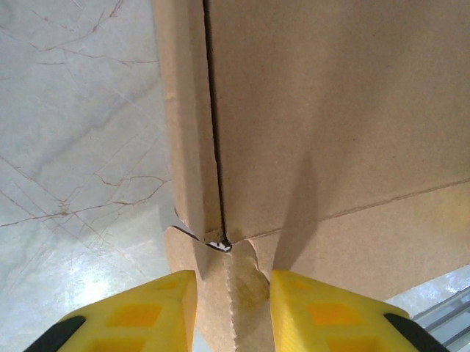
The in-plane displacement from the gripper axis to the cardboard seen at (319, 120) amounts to 0.03 m right and 0.05 m up.
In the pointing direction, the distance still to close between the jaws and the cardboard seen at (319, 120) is 0.02 m.
